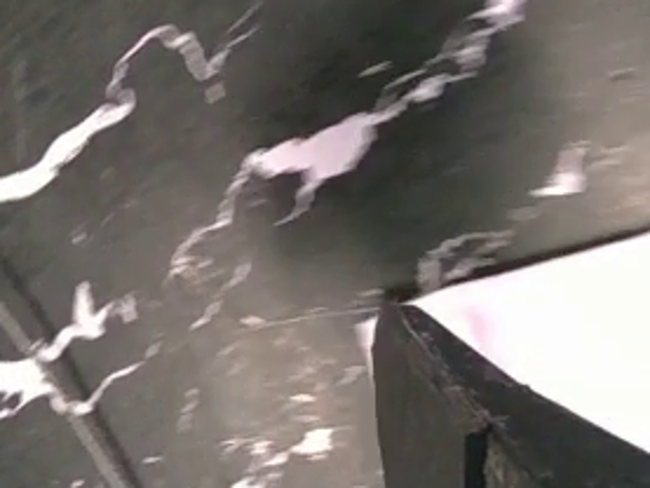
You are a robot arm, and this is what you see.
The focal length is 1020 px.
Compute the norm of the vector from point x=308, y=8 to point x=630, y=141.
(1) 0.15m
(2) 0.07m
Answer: (2)
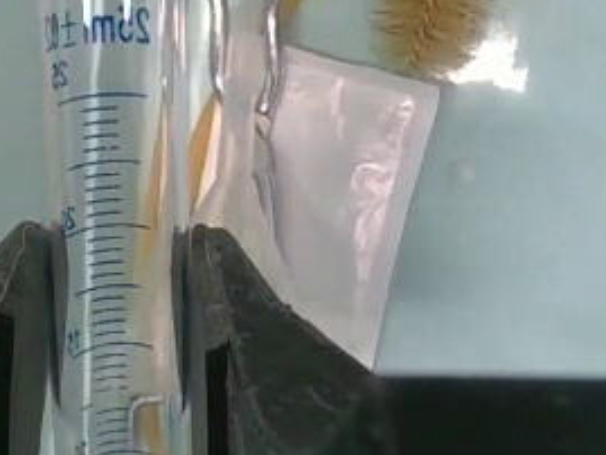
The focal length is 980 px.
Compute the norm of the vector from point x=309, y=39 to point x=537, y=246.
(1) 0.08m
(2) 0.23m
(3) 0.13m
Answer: (1)
